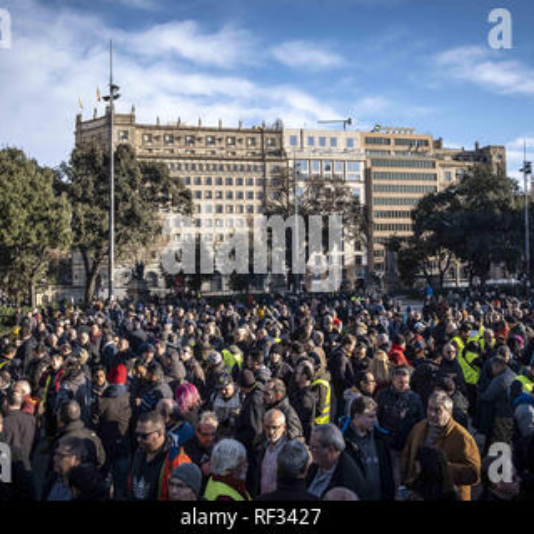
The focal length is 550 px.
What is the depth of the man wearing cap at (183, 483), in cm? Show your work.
Endpoints: (185, 462), (185, 500)
True span: about 24.3 cm
Span in pixels = 500 - 462 = 38 px
Depth = focal length * true span / span in pixels = 550 * 24.3 / 38 = 351.7 cm
